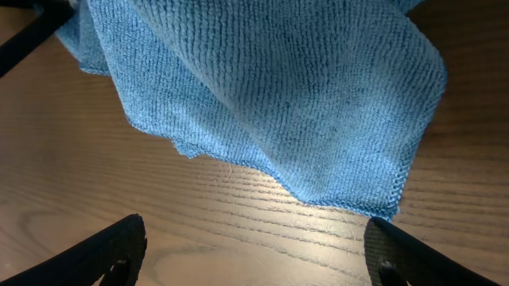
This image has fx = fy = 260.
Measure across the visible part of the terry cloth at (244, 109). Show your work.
Actual span ≈ 13.4 cm
Edges: (124, 109), (434, 109)
Apparent span = 434 − 124 = 310 px
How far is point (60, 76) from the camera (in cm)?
19.8
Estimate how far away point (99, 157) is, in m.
0.21
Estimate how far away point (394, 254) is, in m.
0.08
